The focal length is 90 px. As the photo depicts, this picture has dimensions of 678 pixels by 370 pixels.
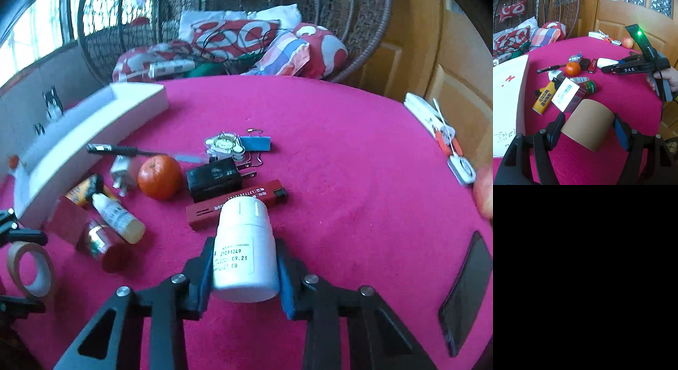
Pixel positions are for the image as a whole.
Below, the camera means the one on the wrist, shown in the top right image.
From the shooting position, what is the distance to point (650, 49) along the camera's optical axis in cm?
12.0

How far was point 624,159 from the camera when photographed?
0.101m

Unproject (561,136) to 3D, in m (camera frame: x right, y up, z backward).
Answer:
(-0.040, -0.071, -0.126)

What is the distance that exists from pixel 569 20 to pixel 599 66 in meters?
0.589

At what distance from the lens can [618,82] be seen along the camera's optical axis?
0.232 metres

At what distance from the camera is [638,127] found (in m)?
0.143

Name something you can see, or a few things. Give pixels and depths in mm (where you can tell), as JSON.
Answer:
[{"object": "bottle", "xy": [606, 62], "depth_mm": 232}, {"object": "pink tablecloth", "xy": [624, 99], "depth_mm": 192}, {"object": "barcoded box", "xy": [566, 95], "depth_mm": 134}, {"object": "yellow tube", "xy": [543, 99], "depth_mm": 152}, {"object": "apple", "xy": [627, 42], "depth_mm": 444}, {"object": "white open box", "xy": [496, 99]}]

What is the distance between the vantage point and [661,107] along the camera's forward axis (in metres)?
0.180

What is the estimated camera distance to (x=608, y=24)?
50.8 cm

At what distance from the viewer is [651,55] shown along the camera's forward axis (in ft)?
0.412

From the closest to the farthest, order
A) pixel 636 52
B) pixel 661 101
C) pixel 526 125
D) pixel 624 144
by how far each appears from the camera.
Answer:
pixel 624 144, pixel 526 125, pixel 661 101, pixel 636 52

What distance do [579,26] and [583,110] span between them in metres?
0.833

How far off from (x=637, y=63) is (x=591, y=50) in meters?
0.280

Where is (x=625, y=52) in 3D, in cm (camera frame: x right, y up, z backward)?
(22.5, 22.4, -42.0)

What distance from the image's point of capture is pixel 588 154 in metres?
0.110

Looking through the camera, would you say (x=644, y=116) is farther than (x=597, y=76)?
No

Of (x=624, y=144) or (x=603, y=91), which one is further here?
(x=603, y=91)

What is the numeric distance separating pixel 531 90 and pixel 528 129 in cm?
9.8
